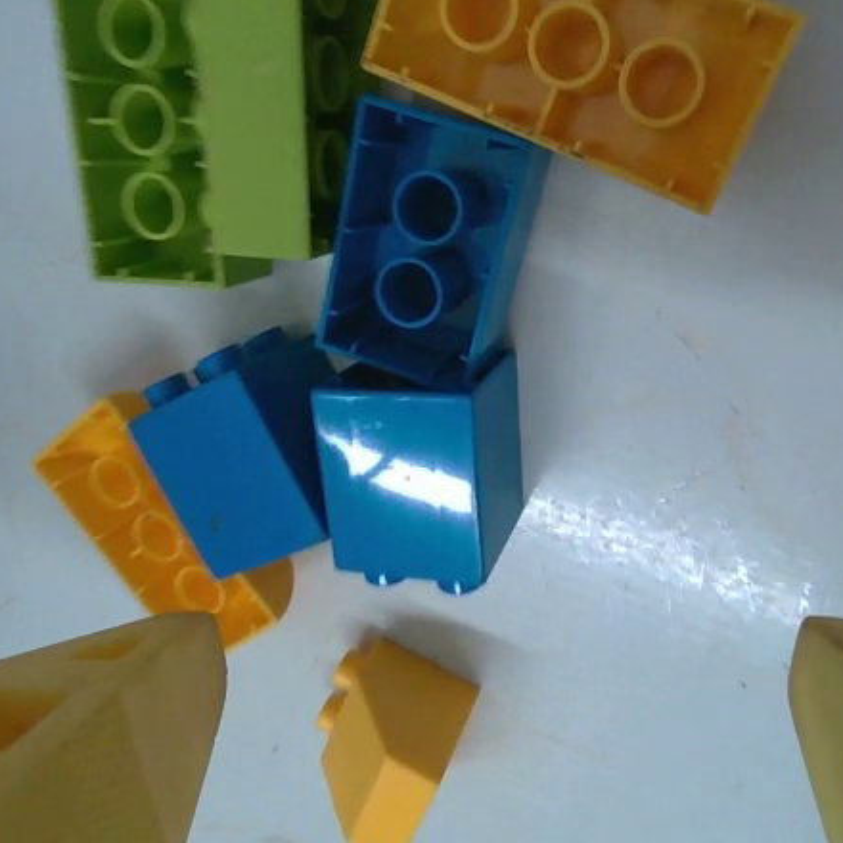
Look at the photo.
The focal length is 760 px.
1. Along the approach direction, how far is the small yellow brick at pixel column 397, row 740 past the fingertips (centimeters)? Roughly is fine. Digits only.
4
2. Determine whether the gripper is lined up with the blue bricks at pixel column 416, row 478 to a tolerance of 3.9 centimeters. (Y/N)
Y.
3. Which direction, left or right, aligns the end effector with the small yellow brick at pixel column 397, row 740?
left
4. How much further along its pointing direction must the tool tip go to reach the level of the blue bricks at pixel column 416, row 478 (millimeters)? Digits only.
47
